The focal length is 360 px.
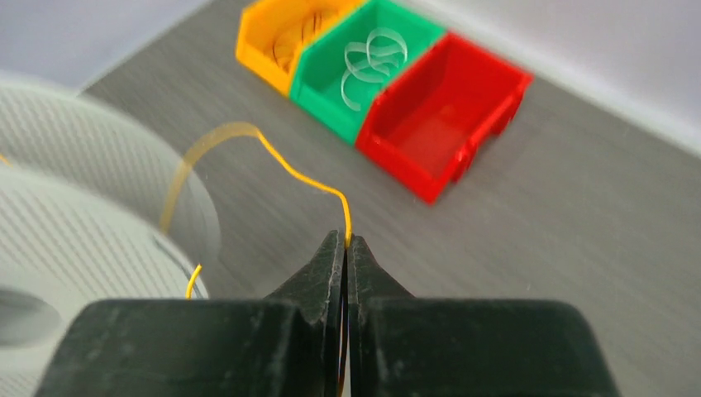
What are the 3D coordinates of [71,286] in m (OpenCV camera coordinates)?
(-0.134, 0.041, 0.169)

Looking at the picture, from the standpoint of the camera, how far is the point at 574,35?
1.509 ft

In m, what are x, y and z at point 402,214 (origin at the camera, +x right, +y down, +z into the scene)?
(0.060, 0.018, 0.426)

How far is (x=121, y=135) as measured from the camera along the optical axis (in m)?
0.19

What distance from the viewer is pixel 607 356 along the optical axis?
34.4 centimetres

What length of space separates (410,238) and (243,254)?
197 millimetres

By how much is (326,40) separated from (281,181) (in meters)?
0.19

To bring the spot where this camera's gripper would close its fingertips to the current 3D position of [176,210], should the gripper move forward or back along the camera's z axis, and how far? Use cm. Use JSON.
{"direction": "forward", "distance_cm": 5.1}

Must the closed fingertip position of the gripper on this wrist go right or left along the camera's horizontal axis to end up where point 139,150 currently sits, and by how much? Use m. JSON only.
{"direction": "left", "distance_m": 0.113}

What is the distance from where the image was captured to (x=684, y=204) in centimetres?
40.2

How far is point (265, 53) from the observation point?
1.784 feet

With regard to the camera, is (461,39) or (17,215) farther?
(461,39)

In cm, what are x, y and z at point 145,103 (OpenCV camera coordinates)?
(-31.4, -14.6, 53.9)

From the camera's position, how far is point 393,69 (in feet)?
1.68

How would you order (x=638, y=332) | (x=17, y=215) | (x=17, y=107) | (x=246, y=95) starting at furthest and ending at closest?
(x=246, y=95)
(x=638, y=332)
(x=17, y=107)
(x=17, y=215)

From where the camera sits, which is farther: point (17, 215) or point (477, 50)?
point (477, 50)

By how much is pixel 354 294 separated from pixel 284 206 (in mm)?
370

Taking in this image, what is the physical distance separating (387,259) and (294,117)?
24.1cm

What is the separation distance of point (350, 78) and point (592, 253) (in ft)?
1.23

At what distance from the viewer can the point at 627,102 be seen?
0.46m

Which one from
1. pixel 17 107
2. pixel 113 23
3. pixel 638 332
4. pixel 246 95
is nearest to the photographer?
pixel 17 107

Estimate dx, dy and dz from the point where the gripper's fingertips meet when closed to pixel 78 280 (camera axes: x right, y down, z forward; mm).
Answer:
(-126, 21, 18)

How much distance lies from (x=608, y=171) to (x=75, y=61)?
0.82 meters

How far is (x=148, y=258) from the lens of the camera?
0.541 feet

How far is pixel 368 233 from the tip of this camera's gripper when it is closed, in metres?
0.27

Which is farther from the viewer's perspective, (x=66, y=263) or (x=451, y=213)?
(x=451, y=213)

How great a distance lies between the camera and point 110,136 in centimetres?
18.7
